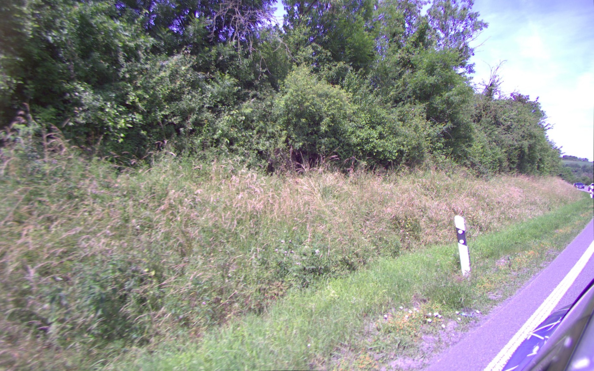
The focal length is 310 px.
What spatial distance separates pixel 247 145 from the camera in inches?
295

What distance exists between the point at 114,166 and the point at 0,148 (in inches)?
72.0

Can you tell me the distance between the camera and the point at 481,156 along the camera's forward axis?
18493 millimetres

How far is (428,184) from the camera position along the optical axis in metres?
11.4

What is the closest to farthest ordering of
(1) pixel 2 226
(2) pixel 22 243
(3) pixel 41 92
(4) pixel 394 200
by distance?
(2) pixel 22 243 < (1) pixel 2 226 < (3) pixel 41 92 < (4) pixel 394 200

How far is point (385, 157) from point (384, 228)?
5115 mm

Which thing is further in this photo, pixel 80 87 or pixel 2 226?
pixel 80 87

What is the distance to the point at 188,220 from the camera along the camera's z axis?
465 centimetres

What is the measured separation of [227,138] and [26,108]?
361 centimetres

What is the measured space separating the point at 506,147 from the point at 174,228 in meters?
23.8

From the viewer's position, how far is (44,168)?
4.31 metres

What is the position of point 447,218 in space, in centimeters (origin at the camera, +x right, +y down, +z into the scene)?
(453, 102, 901)

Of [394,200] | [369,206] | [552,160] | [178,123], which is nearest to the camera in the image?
[178,123]

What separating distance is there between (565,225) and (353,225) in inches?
381

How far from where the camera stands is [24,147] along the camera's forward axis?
165 inches

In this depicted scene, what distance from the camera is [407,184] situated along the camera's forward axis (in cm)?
1099

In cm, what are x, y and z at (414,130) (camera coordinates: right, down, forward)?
(459, -189, 1159)

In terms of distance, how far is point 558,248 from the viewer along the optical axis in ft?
23.4

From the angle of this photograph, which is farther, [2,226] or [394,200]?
[394,200]

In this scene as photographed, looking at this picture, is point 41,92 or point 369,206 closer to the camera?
point 41,92

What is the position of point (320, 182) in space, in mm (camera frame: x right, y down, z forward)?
(671, 9, 7582)

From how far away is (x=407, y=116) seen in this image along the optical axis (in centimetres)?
1248

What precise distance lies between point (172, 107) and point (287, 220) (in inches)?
138
